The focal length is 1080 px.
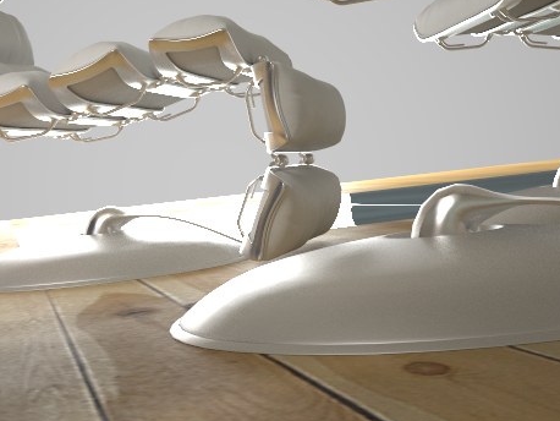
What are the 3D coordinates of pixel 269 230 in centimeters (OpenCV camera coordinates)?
(-2, 3, 157)

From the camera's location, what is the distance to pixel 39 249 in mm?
1784

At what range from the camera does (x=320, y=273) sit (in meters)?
0.95

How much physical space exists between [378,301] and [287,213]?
2.37 feet

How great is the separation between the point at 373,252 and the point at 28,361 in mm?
319

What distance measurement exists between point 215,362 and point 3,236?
11.3ft

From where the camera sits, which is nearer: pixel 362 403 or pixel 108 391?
pixel 362 403

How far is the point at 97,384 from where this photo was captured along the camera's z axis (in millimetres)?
800

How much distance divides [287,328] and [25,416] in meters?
0.24

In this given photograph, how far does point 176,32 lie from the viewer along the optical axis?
5.19ft

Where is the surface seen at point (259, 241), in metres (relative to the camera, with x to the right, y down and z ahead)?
(-0.03, 0.04, 1.57)

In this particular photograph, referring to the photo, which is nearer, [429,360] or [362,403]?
[362,403]

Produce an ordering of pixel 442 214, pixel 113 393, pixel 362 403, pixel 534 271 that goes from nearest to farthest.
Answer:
pixel 362 403 < pixel 113 393 < pixel 534 271 < pixel 442 214

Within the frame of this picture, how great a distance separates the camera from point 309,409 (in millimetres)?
652

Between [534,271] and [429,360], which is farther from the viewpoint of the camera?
[534,271]

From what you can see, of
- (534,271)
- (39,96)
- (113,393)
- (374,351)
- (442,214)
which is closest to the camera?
(113,393)

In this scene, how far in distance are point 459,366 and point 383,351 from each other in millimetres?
85

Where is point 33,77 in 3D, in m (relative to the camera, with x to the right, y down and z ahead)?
(-0.39, -0.21, 1.67)

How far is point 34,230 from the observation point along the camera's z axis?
443 centimetres

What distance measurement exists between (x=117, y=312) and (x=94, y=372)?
0.39 m

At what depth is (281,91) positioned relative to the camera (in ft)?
5.11

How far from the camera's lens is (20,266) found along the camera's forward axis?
171 cm

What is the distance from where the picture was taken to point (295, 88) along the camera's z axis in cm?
157
